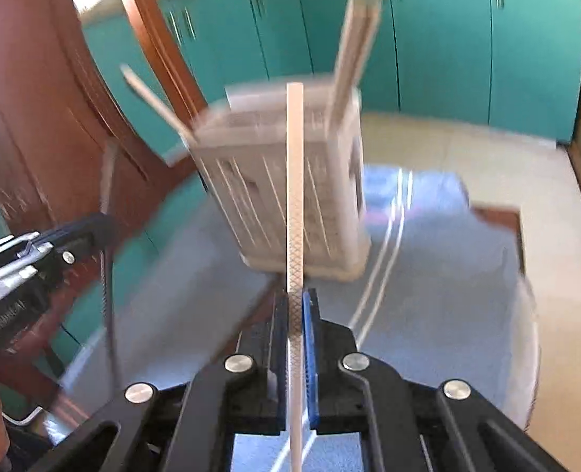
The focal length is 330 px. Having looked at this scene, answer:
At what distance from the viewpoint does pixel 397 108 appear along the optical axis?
1.378 m

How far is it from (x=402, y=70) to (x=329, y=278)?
127.2 centimetres

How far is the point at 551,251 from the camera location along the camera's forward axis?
0.751 m

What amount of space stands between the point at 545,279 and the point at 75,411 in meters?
1.028

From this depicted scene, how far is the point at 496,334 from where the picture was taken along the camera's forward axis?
0.734 feet

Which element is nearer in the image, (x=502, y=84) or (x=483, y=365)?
(x=483, y=365)

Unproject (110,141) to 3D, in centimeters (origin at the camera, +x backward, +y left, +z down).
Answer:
(-29.8, 19.2, -9.8)

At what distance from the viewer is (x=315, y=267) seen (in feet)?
1.048

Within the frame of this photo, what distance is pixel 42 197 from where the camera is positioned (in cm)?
23.7

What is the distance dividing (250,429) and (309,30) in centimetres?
158.1

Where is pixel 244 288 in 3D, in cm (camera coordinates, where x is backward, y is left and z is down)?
(-33.6, 4.8, 5.4)

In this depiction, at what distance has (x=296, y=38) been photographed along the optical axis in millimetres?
1262

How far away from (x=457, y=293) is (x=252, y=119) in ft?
0.822

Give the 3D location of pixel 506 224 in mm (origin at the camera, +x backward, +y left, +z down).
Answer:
(-312, -245, -10)

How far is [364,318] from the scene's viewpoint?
0.278 m

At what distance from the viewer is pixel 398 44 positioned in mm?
1158

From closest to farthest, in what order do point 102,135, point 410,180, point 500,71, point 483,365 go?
point 483,365 → point 102,135 → point 410,180 → point 500,71

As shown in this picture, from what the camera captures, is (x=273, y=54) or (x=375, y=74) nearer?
(x=273, y=54)

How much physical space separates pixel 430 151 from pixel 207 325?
1.194 m

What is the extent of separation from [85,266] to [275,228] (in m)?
0.193

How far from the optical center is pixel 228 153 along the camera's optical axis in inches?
9.86

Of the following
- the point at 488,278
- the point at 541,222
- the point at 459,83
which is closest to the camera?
the point at 488,278

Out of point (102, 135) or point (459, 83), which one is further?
point (459, 83)
